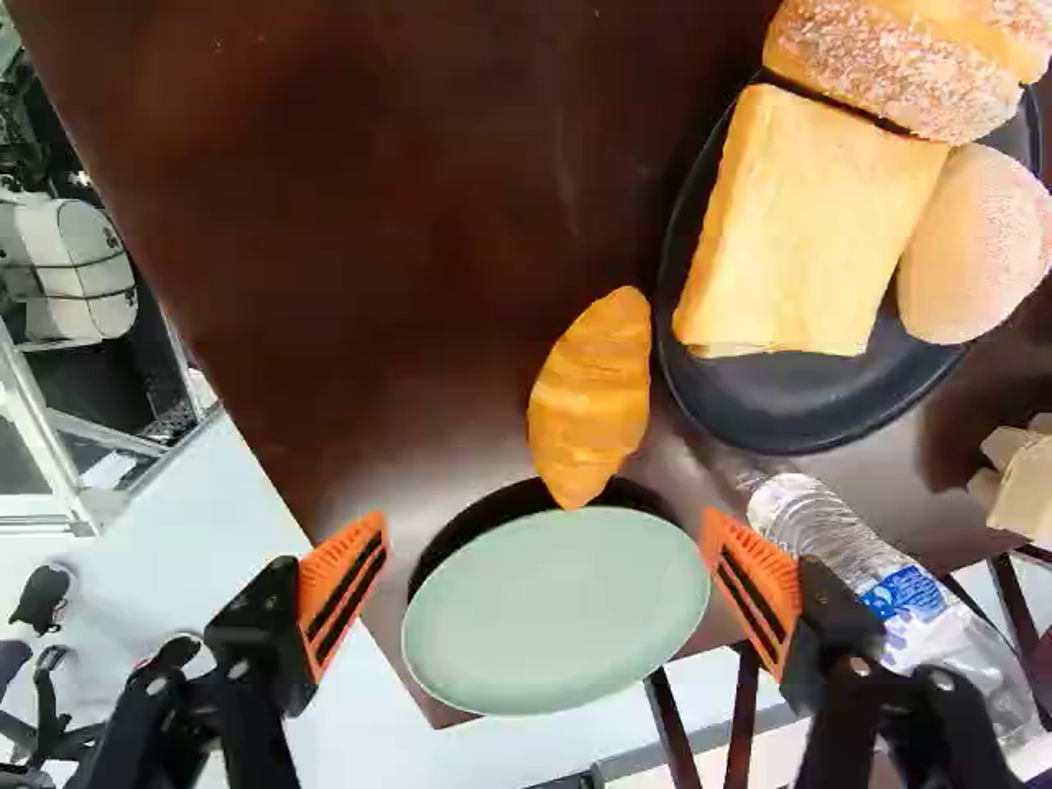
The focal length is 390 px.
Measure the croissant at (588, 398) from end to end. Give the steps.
Real span ≈ 12.1 cm
Opposite edges: (586, 504), (591, 305)
Span in pixels = √((591 − 586)² + (504 − 305)²) = 199 px
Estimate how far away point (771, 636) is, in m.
0.124
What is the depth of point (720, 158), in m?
0.184
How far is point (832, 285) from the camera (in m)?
0.199
